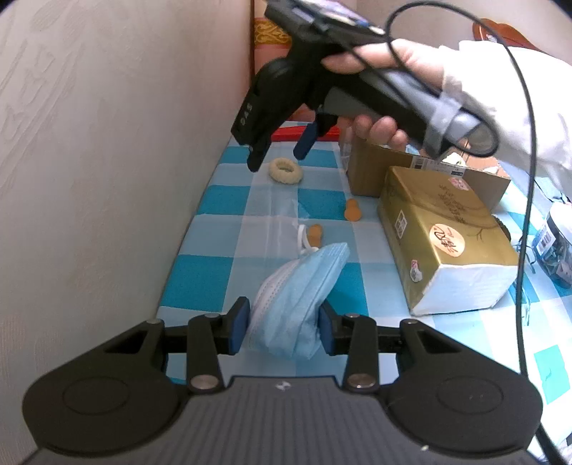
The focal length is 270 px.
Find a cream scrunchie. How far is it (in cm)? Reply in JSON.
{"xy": [282, 170], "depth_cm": 31.5}
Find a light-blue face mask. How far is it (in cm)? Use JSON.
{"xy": [282, 327], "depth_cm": 12.8}
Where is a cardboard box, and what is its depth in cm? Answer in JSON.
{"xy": [455, 259], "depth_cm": 15.2}
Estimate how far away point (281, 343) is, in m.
0.13
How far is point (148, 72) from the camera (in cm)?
14.0
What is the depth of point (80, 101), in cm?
8.4
